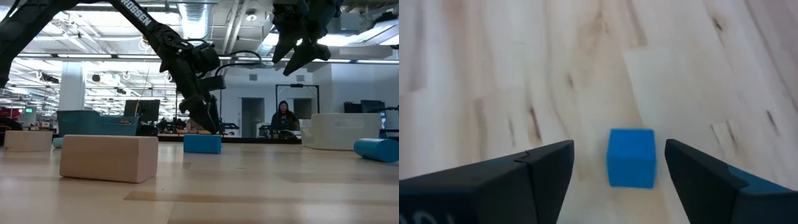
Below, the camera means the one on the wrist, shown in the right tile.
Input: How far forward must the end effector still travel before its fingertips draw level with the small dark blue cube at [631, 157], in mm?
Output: Along the tool axis, the small dark blue cube at [631, 157] sits beyond the tool tip by 8 millimeters.
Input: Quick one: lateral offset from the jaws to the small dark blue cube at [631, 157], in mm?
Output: Compared with the fingertips, the small dark blue cube at [631, 157] sits off to the side by 8 millimeters right.
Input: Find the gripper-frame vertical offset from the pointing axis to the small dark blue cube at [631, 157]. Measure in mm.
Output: In the eye-in-hand camera, the up/down gap between the gripper's aim and the small dark blue cube at [631, 157] is 11 millimeters down.
